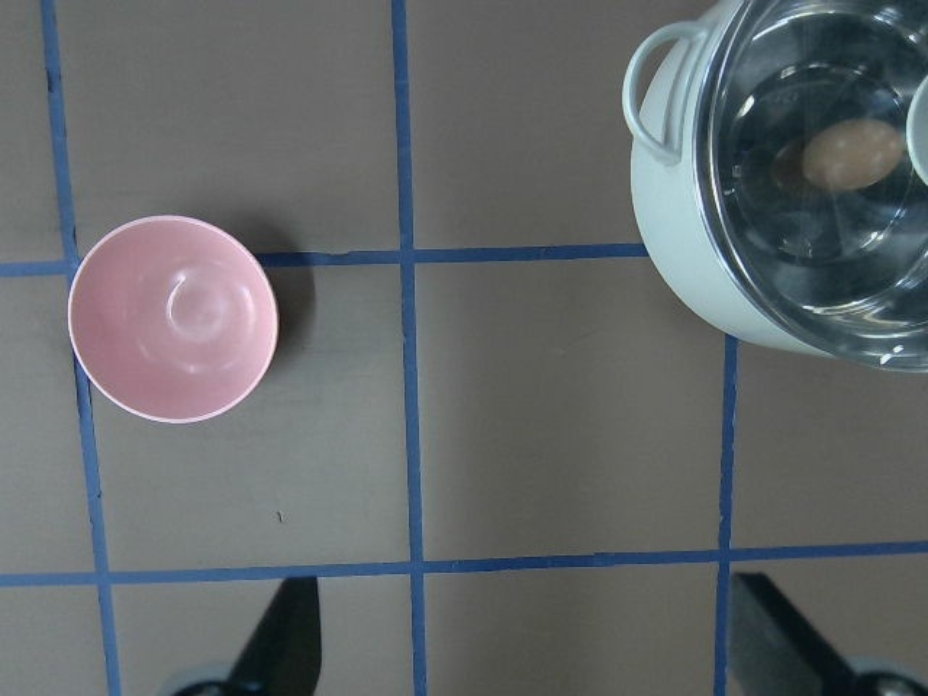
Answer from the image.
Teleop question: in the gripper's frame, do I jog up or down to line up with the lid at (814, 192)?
Move the gripper up.

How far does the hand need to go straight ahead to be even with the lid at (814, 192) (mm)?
It's 302 mm.

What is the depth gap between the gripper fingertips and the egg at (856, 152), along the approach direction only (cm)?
About 26.8 cm, forward only.

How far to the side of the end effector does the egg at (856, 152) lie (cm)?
22.7 cm right, roughly.

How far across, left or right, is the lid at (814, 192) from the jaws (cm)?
Something like 21.9 cm right.

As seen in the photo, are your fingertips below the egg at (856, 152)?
Yes.

